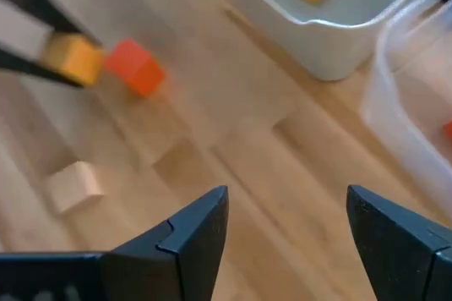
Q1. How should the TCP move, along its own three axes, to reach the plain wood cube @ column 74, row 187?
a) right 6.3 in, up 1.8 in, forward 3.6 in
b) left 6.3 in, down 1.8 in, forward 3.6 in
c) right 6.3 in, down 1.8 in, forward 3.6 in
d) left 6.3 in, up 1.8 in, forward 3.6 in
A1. b

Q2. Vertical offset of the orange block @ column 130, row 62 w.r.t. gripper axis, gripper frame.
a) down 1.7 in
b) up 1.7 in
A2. b

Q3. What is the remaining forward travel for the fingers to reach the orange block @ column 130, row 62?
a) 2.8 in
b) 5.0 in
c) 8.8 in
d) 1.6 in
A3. b

